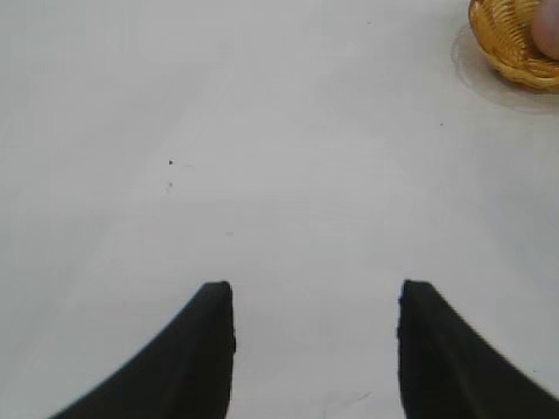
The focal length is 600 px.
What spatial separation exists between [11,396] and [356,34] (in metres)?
0.344

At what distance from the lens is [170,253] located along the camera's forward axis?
0.375m

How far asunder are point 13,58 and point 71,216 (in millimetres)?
162

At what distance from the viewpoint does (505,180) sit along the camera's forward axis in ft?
1.286

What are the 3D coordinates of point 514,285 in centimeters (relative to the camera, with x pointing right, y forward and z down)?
(13.8, 35.1, 4.5)

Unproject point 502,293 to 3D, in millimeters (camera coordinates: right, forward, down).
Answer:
(130, 349, 49)

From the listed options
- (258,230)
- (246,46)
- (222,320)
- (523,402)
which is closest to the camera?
(523,402)

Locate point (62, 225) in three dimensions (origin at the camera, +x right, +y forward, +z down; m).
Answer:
(-0.136, 0.391, 0.010)

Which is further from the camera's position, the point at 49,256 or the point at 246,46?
the point at 246,46

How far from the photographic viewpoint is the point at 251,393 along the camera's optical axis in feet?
1.072

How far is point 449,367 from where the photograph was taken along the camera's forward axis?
0.088 metres

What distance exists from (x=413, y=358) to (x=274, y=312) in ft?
0.808

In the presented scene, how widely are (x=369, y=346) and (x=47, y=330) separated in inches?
7.13

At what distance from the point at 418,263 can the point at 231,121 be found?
0.547ft

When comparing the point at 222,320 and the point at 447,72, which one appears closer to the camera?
the point at 222,320

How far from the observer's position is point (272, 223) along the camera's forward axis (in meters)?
0.384

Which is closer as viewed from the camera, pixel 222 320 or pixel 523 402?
pixel 523 402

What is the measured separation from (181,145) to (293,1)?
171 mm

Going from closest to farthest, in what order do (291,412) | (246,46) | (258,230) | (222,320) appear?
(222,320)
(291,412)
(258,230)
(246,46)

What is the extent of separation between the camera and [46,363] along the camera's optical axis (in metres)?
0.343

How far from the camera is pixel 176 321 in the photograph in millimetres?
103

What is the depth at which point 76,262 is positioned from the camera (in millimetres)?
376

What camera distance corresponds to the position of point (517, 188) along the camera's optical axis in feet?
1.273
